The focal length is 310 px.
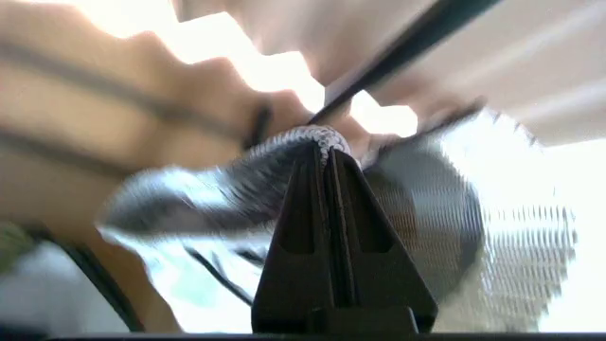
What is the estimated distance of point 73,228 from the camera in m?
0.60

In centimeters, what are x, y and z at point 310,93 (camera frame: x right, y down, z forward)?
(2.0, -20.9, 81.9)

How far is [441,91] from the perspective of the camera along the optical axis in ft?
2.27

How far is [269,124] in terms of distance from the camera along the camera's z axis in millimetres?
808

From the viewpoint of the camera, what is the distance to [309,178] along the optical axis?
113 mm

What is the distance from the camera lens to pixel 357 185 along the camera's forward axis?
0.10 m

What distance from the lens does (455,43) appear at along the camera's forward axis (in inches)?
21.47

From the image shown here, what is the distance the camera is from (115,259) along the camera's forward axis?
2.084ft

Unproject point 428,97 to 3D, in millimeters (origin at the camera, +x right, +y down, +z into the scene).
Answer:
(300, -179, 731)

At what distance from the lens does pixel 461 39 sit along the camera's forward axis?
531 mm

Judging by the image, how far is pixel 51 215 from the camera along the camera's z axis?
1.911ft
